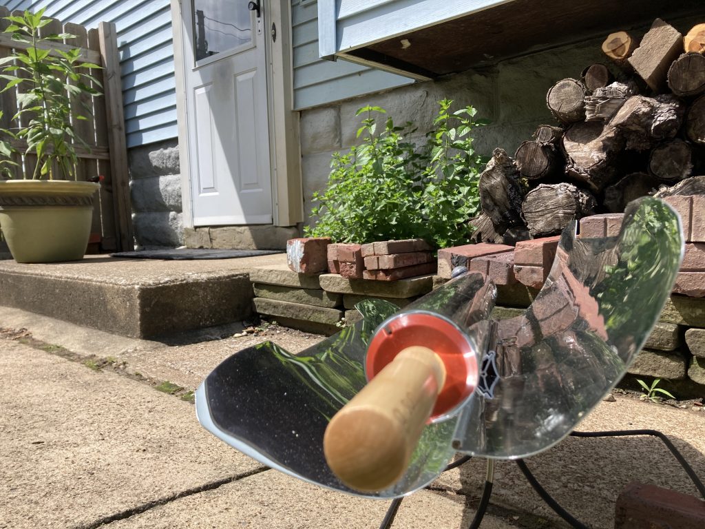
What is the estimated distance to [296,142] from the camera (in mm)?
4316

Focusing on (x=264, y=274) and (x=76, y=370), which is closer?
(x=76, y=370)

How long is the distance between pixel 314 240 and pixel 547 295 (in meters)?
1.83

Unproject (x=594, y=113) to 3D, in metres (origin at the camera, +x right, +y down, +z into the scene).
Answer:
(0.96, -0.60, 2.13)

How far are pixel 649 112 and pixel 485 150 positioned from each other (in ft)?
4.20

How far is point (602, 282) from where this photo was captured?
2.28ft

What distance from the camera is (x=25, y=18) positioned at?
4.22 m

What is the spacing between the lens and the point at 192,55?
5137 millimetres

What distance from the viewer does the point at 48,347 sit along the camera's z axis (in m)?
2.80

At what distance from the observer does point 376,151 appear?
9.31ft

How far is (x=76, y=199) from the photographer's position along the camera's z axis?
4195mm

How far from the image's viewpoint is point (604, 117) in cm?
212

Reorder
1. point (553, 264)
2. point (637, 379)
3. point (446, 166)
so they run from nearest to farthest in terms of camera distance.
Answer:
point (553, 264)
point (637, 379)
point (446, 166)

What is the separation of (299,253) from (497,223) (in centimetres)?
96

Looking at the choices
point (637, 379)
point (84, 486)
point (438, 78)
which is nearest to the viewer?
point (84, 486)

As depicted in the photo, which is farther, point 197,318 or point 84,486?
point 197,318

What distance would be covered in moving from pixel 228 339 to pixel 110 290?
66 centimetres

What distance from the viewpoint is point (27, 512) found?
1.17 m

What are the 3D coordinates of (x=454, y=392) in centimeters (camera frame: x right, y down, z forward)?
(10, 12, 52)

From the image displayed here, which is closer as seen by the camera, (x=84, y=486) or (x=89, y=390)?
(x=84, y=486)

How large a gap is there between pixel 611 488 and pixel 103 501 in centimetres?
114

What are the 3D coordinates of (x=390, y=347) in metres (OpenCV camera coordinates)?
(0.04, 0.09, 0.56)

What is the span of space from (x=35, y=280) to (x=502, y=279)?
296 cm
